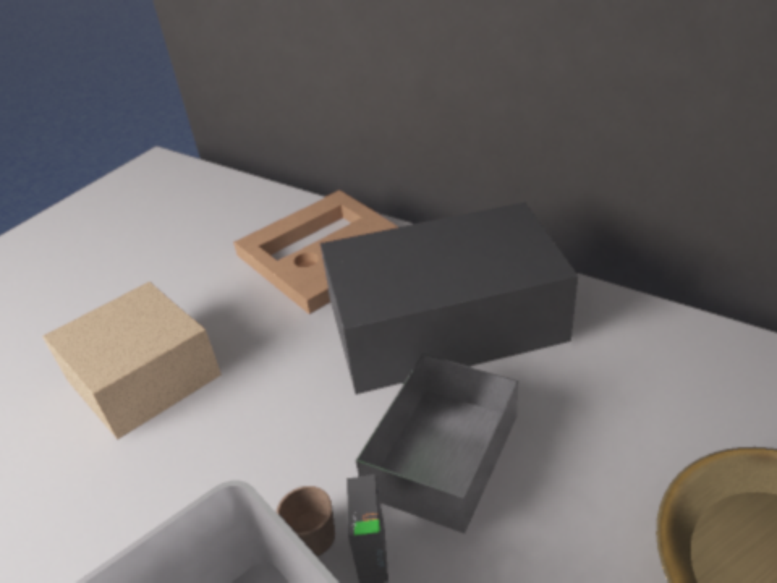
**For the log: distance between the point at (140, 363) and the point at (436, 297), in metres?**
0.287

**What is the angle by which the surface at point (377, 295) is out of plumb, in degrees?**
90

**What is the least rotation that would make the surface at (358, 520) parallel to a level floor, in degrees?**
0

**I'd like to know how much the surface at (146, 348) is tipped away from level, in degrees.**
0

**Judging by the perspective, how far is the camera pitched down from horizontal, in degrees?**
40

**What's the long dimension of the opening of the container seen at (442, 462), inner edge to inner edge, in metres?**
0.132

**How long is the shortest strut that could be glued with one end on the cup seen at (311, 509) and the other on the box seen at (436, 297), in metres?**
0.135

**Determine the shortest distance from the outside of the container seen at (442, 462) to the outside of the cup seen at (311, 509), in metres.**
0.032

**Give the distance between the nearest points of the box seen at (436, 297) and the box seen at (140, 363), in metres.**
0.129

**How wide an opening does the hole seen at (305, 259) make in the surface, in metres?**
0.030

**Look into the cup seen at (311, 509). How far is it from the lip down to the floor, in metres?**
0.033

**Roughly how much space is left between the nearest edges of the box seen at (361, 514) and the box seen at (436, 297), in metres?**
0.153

